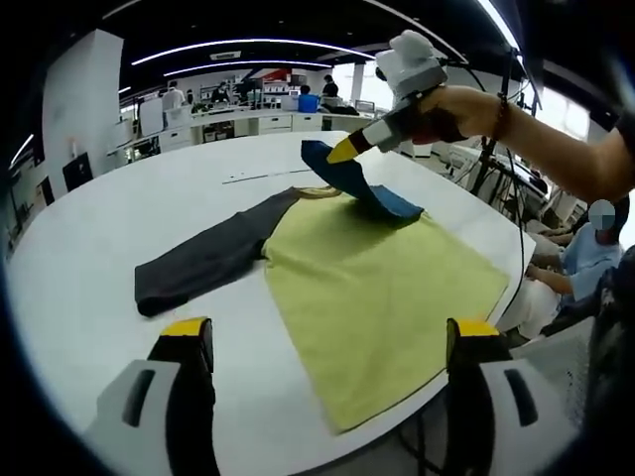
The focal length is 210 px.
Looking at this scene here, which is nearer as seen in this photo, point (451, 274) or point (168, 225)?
point (451, 274)

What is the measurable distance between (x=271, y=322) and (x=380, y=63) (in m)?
0.312

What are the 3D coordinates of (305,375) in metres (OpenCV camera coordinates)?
(-0.021, 0.132, 0.164)

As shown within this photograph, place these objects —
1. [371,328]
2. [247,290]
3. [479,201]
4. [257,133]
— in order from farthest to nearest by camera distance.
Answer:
[257,133], [479,201], [247,290], [371,328]

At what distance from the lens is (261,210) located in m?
0.374

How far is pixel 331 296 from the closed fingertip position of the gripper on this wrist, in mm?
122

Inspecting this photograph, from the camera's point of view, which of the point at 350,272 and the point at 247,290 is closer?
the point at 247,290

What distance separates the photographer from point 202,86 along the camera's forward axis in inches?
161.54

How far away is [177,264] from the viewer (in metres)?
0.245

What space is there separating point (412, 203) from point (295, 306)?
13.55 inches

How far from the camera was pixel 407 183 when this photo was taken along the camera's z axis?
1.872 feet

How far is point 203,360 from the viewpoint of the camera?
6.7 cm

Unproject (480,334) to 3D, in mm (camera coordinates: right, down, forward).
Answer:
(74, 49, 72)

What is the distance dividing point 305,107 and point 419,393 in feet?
9.166

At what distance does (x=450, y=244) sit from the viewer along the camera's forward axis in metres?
0.349

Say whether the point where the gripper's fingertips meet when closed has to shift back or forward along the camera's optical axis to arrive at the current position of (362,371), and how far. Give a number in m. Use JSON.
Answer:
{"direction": "forward", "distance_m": 0.046}

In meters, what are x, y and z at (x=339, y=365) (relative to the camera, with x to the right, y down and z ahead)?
(0.012, 0.127, 0.175)

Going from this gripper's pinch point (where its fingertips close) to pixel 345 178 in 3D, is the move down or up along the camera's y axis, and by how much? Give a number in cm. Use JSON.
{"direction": "up", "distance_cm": 13.0}

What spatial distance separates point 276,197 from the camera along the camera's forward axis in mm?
416

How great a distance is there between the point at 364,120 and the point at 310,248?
307.2cm

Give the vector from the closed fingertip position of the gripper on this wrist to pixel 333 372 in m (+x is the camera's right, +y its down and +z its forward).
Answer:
(0.009, 0.080, 0.044)

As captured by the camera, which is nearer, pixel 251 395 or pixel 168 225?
pixel 251 395

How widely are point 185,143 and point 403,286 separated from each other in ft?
7.539

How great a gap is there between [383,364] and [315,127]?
260.1cm

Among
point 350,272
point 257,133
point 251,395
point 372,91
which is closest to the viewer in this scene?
point 251,395

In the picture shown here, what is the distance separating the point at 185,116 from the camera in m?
1.533

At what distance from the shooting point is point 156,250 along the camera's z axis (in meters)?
0.264
